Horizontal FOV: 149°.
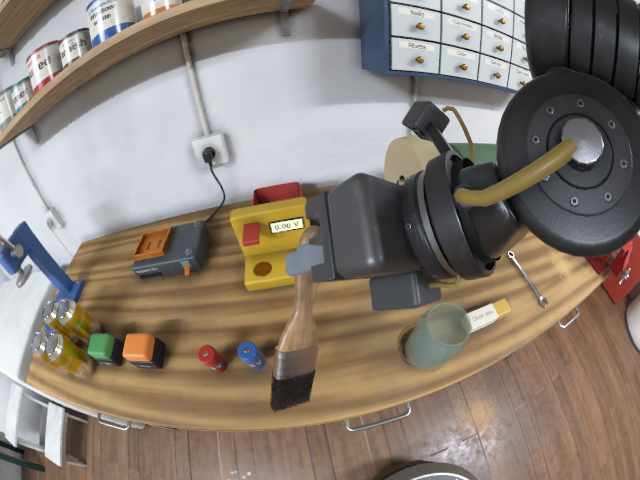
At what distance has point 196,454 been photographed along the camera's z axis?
0.765m

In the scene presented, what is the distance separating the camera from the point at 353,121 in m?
0.611

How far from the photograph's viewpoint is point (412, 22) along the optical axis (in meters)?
0.316

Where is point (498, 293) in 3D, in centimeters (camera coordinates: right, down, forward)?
(38.3, 11.5, 41.5)

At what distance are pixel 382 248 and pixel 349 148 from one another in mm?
631

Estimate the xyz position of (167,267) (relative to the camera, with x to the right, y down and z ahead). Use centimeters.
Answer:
(-36.1, 6.5, 49.4)

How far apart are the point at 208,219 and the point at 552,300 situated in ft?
3.068

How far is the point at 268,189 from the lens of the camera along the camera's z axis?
25.76 inches

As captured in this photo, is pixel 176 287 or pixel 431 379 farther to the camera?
pixel 176 287

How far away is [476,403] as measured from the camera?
2.833 ft

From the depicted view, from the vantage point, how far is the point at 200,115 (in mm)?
506

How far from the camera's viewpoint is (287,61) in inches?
18.55

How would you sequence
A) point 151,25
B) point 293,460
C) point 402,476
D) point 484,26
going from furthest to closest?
point 293,460 → point 402,476 → point 484,26 → point 151,25

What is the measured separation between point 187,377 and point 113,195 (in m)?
0.645

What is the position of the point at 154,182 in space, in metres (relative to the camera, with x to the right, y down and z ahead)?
(-0.505, -0.176, 0.608)

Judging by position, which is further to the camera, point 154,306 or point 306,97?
point 306,97

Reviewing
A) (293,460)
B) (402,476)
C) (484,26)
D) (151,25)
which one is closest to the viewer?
(151,25)

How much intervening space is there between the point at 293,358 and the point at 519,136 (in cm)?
25.6

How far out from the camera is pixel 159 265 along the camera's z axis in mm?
485

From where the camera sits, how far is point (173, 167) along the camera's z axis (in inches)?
23.41

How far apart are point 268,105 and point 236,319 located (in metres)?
0.507

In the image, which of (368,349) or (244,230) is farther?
(244,230)

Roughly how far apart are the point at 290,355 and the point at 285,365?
0.043 feet
